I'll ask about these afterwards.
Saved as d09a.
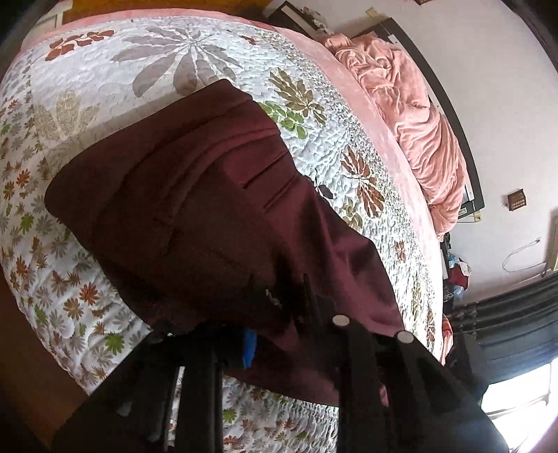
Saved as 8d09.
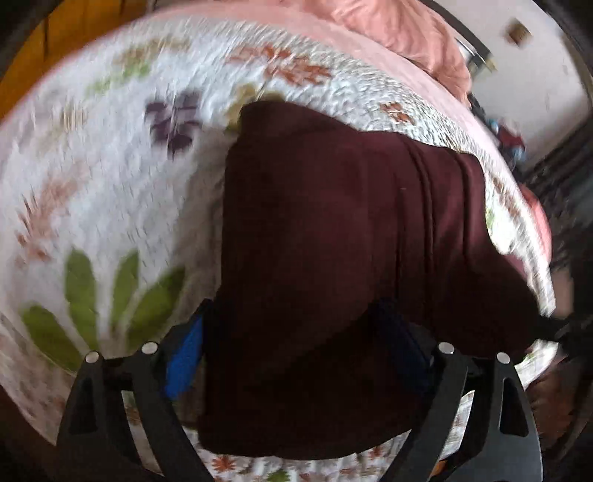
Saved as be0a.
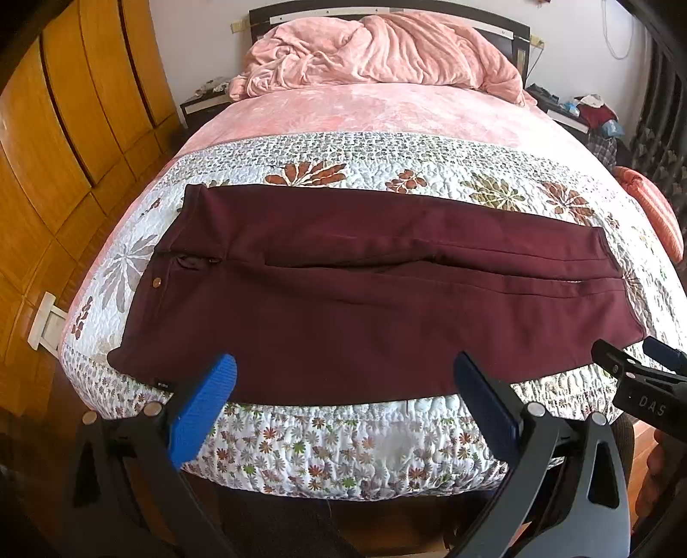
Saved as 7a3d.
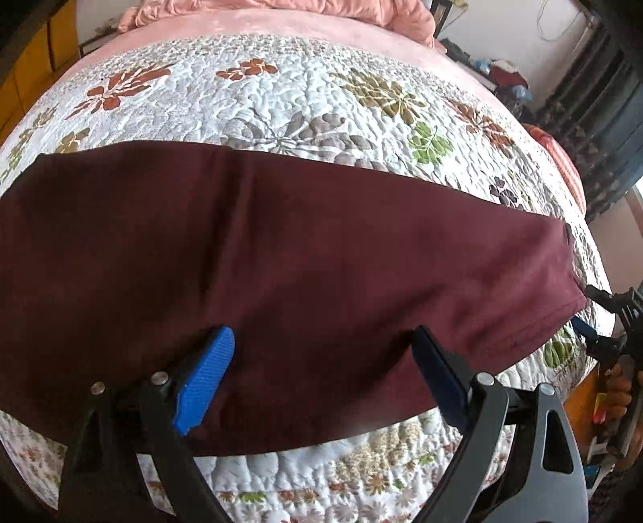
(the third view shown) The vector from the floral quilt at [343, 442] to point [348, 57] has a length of 1.297 m.
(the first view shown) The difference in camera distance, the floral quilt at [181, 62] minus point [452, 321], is -1.821 m.
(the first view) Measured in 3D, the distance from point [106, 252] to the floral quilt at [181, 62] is 0.221 m.
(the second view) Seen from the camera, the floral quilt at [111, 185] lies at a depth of 0.113 m.
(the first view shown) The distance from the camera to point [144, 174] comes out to 0.120 m.
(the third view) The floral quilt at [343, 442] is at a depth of 0.226 m.
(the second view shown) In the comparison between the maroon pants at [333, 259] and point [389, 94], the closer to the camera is the maroon pants at [333, 259].
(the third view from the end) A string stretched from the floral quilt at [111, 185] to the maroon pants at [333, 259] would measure 0.152 m.
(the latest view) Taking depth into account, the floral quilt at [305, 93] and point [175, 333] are 0.259 m apart.
